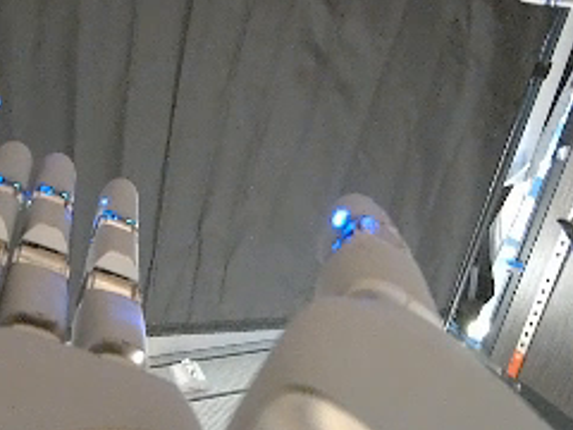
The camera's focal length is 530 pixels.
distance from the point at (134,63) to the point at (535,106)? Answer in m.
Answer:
That's roughly 0.897 metres.
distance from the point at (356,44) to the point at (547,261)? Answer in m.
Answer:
That's roughly 1.871 metres.
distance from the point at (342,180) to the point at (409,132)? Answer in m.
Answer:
That's roughly 0.158 metres.
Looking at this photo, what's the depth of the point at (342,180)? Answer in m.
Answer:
About 1.149 metres from the camera.
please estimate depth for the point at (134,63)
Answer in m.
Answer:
The depth is 0.809 metres.
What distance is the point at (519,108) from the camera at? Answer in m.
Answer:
1.296 metres.
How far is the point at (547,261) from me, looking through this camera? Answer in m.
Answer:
Roughly 2.595 metres from the viewpoint.
